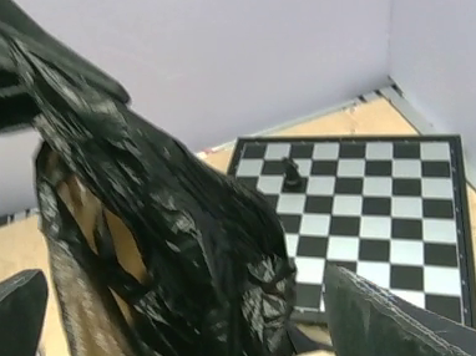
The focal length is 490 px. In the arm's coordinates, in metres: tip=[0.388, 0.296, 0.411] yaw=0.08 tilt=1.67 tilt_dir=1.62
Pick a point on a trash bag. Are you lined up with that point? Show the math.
Trash bag: pixel (175, 273)
Where the gripper would land, going straight down: (208, 345)
Offset right in the image ~ -0.007 m
Offset up in the image ~ 0.020 m
Image right, in the arm's axes = (cos(yaw), sin(yaw)) = (cos(0.08), sin(0.08)) = (0.997, 0.080)
Image up, in the arm's axes = (-sin(yaw), cos(yaw)) = (-0.080, 0.997)
Move = offset right * image right + offset up * image up = -0.007 * (0.997, 0.080) + 0.020 * (-0.080, 0.997) = (-0.009, 0.019) m
Goal = tip + move = (0.388, 0.296) + (-0.009, 0.019) = (0.379, 0.315) m
Distance to move = sqrt((-0.009)**2 + 0.019**2) = 0.021 m
Lined up (within 0.02 m)? 0.021 >= 0.02, so no
